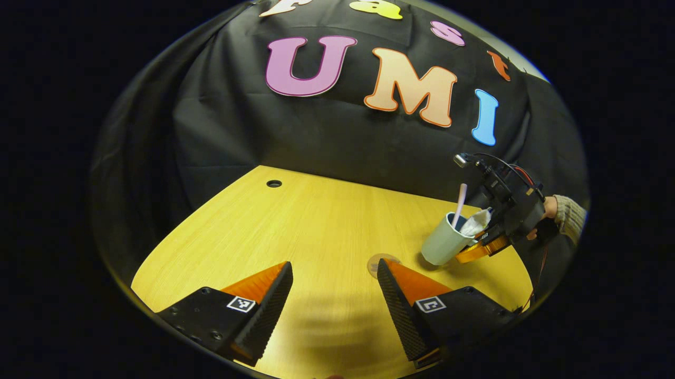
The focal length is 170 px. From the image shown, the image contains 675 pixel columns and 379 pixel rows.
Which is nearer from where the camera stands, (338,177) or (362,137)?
(362,137)

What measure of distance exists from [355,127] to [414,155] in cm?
23.5

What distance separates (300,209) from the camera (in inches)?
17.01

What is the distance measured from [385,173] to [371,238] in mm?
311

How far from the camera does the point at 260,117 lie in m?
0.485

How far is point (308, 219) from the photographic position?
0.403 metres

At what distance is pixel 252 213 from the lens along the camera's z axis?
37.7cm

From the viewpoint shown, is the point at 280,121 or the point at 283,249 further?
the point at 280,121

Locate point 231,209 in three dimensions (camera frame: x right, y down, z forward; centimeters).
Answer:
(-27.6, 4.3, 37.3)

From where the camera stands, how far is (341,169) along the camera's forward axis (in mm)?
600

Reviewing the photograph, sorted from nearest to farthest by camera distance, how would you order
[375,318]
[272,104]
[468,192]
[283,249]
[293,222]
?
[375,318]
[283,249]
[293,222]
[272,104]
[468,192]

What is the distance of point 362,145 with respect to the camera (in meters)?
0.537

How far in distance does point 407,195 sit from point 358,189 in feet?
0.700

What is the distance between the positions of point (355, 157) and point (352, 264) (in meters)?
0.402

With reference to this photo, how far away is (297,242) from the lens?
12.86 inches

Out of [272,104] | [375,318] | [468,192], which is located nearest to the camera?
[375,318]

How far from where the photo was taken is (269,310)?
69 mm

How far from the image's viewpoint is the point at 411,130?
48.7 centimetres

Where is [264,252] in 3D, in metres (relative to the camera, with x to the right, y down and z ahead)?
(-0.141, 0.125, 0.284)

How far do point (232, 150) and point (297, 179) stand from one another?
0.296m

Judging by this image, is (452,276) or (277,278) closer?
(277,278)

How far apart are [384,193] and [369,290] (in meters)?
0.432

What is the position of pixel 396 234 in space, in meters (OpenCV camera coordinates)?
(0.147, 0.116, 0.404)
